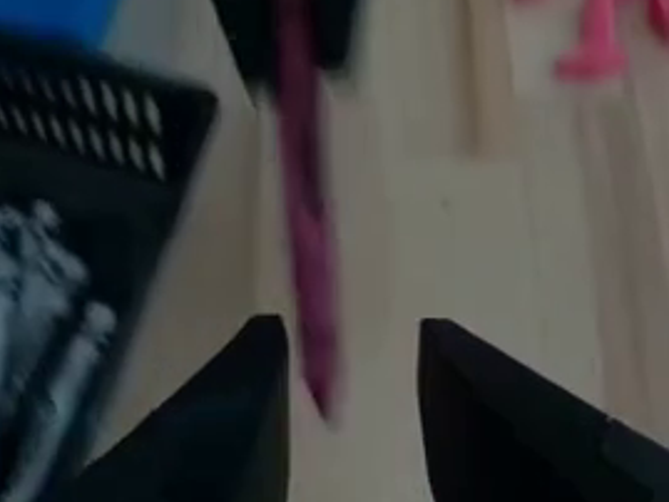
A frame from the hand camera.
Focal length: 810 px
Looking at this photo, what's the depth of pixel [143, 483]?
Depth: 6.3 cm.

What's the 3D distance pixel [195, 113] to pixel [143, 483]?
approx 17.9 cm

Tell me which of pixel [625, 443] and pixel [652, 224] sits nearer to the lens.
Should be pixel [625, 443].

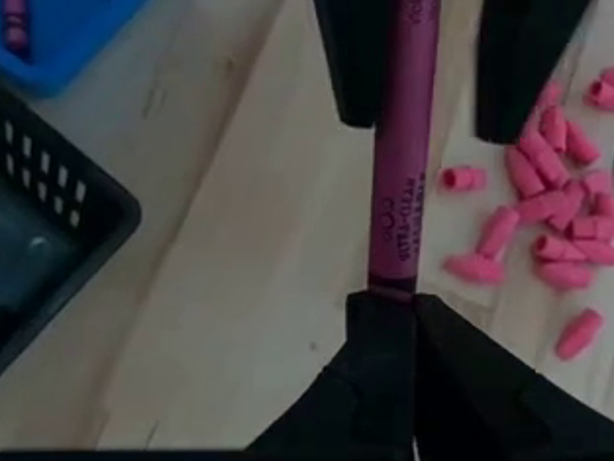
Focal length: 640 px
Looking at this photo, what's the depth of pixel [393, 140]?
Depth: 9.5 cm.

What's the 3D distance pixel [171, 252] to pixel [536, 381]?
approx 19.0 cm

Tell me which of pixel [97, 38] and pixel [159, 6] sits nearer to the lens.
Should be pixel [97, 38].

